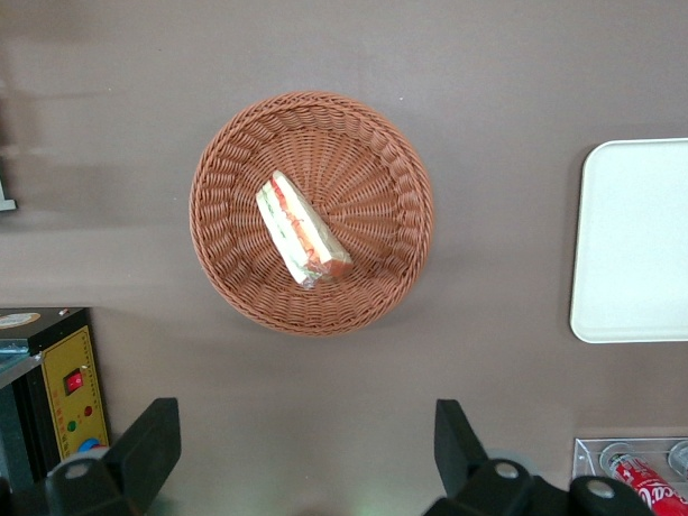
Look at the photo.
Q: Give a pixel on the sandwich, and its distance along the optical axis in metres. If something is missing from the image, reply 'skip'.
A: <300, 228>, 0.484 meters
Q: The basket located at <375, 159> is how far from the camera? If something is missing from the image, reply 'skip'.
A: about 0.544 meters
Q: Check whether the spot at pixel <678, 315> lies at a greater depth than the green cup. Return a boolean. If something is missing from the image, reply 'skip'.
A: skip
Q: Say the depth of the spot at pixel <37, 283>.
A: about 0.613 meters
Q: What is the true 3D distance from the spot at pixel <666, 378> to the spot at pixel <326, 80>?
A: about 0.616 meters
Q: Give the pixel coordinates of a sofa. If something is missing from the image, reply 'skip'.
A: skip
